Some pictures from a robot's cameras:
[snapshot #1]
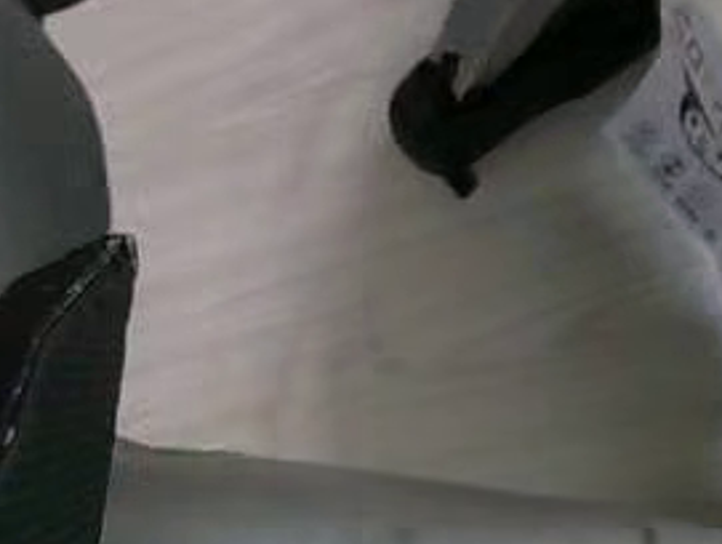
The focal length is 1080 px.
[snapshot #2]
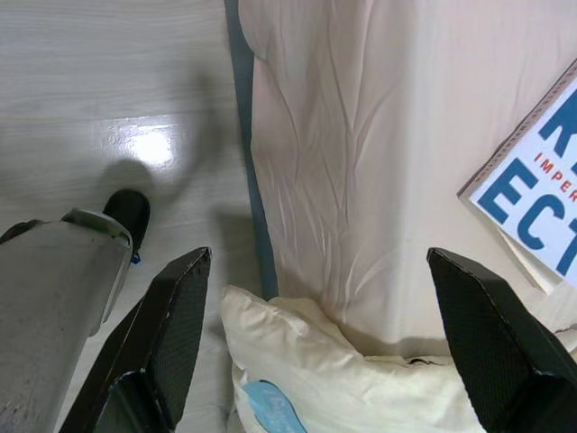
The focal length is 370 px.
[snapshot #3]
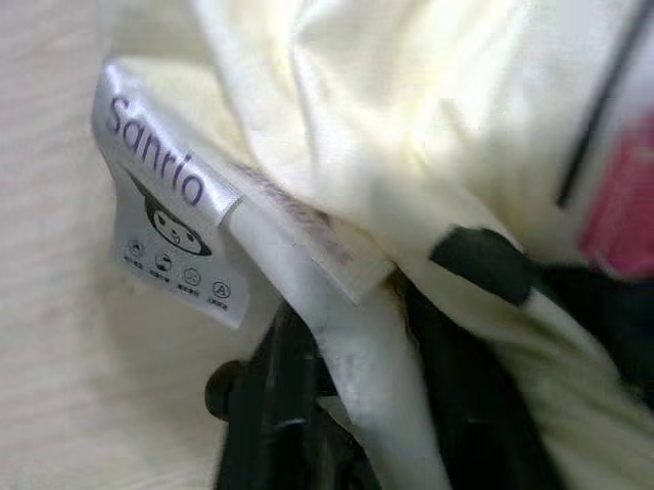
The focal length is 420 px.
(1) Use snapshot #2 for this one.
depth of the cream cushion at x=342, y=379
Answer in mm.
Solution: 280 mm
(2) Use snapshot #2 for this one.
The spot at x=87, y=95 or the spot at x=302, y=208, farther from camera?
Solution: the spot at x=87, y=95
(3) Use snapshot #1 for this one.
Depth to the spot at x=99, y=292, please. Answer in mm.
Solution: 98 mm
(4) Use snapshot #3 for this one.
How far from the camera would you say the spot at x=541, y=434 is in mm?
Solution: 65 mm
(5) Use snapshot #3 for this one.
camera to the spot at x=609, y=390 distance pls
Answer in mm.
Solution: 65 mm
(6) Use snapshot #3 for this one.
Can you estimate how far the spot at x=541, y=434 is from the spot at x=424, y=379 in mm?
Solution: 19 mm
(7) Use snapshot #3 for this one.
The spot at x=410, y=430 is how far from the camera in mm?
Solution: 65 mm
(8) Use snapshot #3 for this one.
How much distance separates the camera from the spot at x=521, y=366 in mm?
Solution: 70 mm
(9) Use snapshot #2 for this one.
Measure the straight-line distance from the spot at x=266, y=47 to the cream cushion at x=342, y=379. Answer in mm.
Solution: 307 mm
